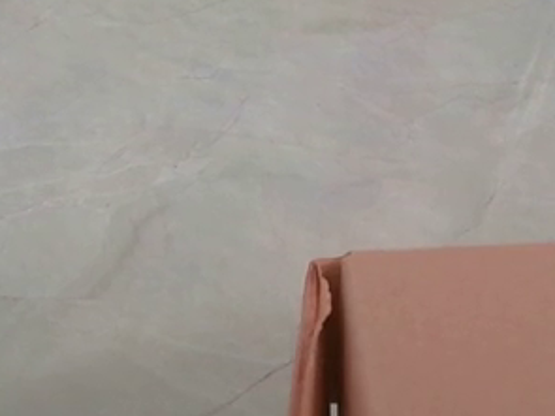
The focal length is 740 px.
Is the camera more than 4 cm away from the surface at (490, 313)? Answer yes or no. yes
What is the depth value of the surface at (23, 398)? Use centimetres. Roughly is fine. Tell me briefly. The estimated depth of the surface at (23, 398) from the camera is 16 cm.
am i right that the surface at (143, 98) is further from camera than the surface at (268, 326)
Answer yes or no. yes
